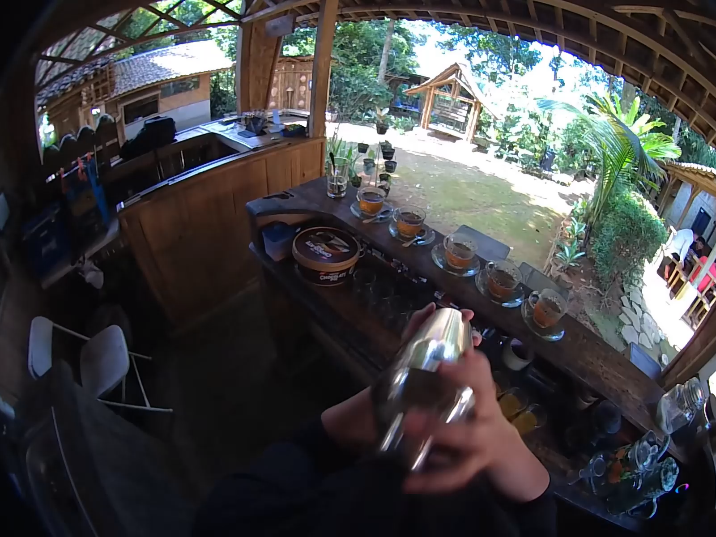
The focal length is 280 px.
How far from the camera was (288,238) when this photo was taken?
81.1cm

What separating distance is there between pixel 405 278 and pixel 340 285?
0.702ft

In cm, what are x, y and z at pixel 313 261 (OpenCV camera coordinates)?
(-12.6, -1.9, 77.8)

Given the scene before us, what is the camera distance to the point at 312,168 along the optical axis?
166.9 cm

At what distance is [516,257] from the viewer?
3201mm

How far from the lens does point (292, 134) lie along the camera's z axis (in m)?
1.602

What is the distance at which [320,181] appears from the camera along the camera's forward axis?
1056 millimetres

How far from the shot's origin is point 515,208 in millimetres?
4493

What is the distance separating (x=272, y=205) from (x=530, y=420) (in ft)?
3.141

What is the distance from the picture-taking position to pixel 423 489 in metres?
0.128

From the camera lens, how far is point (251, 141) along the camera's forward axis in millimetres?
1521

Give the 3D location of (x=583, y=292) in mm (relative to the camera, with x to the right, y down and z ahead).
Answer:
(2427, 245, 2236)

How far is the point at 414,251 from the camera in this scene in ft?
2.455

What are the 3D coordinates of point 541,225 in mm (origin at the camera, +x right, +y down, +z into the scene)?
(3307, -811, 4149)

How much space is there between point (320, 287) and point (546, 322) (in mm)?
611
